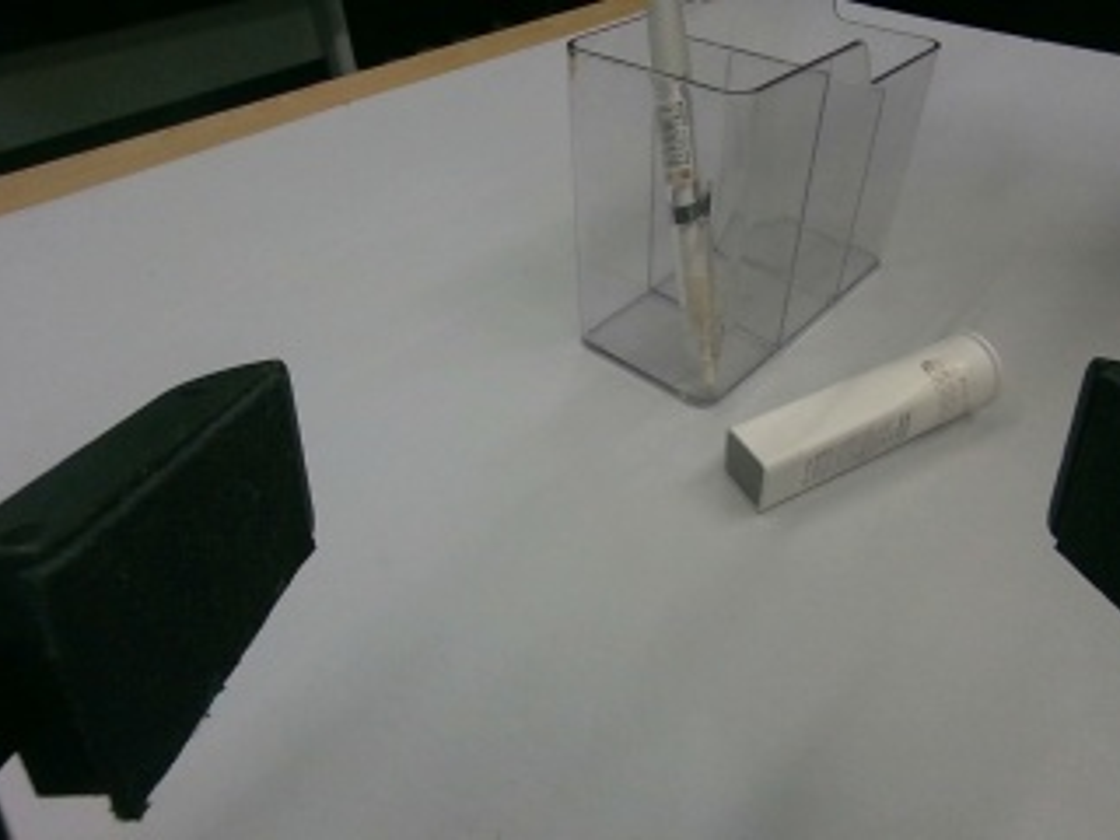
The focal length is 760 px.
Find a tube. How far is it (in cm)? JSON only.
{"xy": [862, 421], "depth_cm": 21.9}
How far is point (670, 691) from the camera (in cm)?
17.9
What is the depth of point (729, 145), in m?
0.19
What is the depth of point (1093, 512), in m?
0.08
